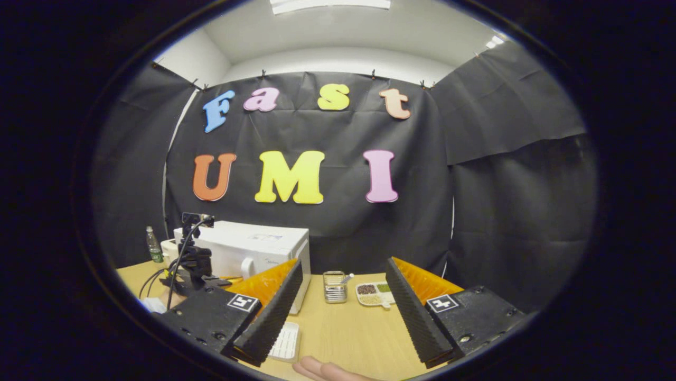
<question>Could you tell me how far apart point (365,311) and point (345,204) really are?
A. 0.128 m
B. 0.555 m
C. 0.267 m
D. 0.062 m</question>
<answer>B</answer>
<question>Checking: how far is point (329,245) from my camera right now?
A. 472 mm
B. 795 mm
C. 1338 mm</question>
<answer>B</answer>
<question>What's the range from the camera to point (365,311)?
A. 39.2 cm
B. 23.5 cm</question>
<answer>A</answer>
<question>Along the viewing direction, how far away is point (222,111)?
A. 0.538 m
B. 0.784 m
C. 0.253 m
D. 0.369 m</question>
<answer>B</answer>
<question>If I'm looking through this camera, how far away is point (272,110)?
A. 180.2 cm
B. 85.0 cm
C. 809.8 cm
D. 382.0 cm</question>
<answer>B</answer>
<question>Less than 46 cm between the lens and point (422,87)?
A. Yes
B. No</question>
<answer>B</answer>
